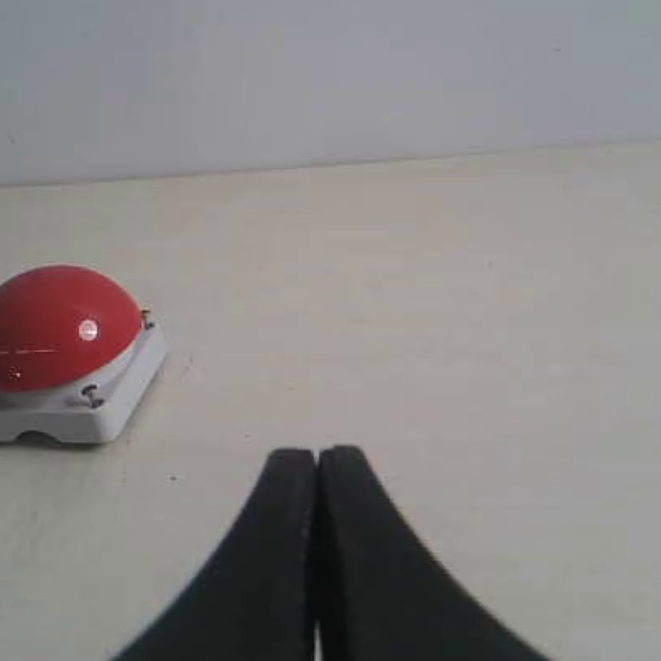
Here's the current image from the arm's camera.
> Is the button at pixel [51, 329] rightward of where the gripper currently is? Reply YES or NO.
NO
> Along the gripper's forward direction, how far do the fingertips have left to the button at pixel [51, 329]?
Close to 11 inches.
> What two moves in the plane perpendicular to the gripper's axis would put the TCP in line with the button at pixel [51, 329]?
Go 5 inches left and 3 inches down.
